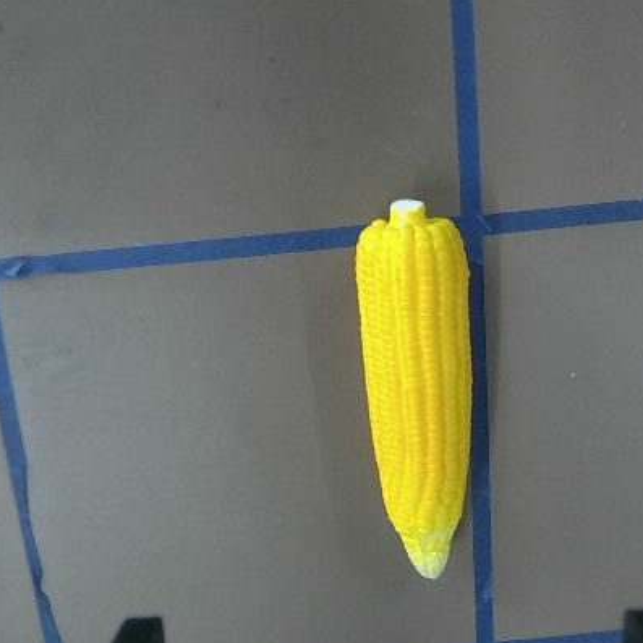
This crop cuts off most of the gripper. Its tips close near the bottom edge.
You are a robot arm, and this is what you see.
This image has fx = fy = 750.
How far left or right should I steer the arm to line up with the bright yellow tapered corn cob at (412, 259)? A rough figure will do. 2cm to the right.
how far is the bright yellow tapered corn cob at (412, 259) off the gripper line vertically in the hand cam
A rough figure will do. 8cm up.
how far is the bright yellow tapered corn cob at (412, 259) in front of gripper along the direction its pointing
A rough figure will do. 17cm.
